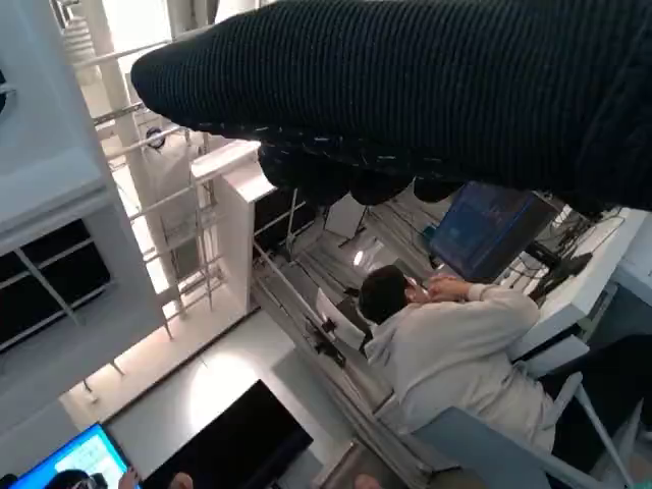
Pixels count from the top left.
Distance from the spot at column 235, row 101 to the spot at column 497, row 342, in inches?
About 44.8 inches.
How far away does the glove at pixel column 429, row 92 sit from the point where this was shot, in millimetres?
About 56 millimetres.
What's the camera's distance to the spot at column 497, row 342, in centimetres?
About 106.9 centimetres.
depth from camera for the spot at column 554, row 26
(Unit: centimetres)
About 4.8 centimetres.
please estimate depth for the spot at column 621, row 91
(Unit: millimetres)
About 45 millimetres.
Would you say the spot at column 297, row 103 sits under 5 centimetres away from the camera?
No.
